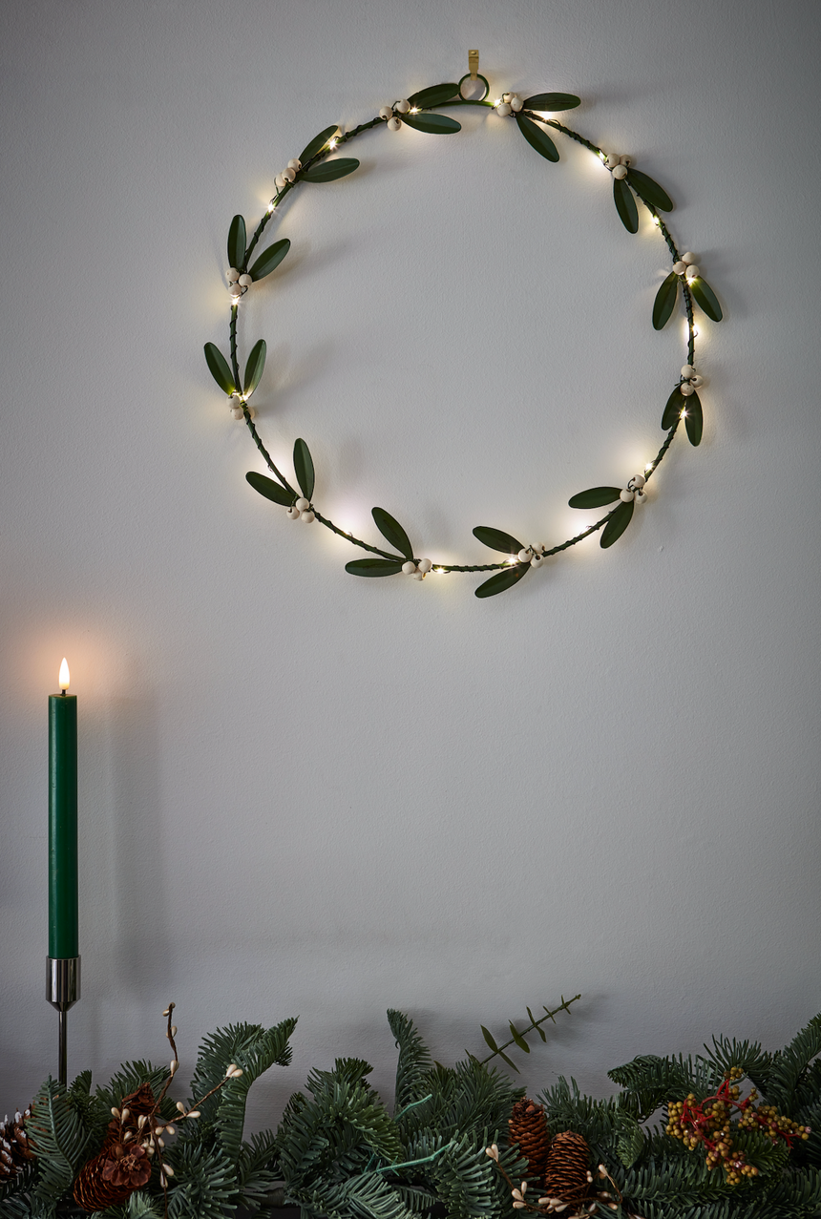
Need depth of the red berry cluster at [720, 1125] from the camera. Report lengths in mm. No need to be exact.
Roughly 694 mm.
Estimate the distance from the camera to the green taper candle at [64, 822]. Report lengths in mm. No need to be exact.
The depth is 753 mm.
What's the distance to the spot at pixel [633, 468] from the camera position? Report lengths in mm. No need to be exact.
Looks like 837 mm.
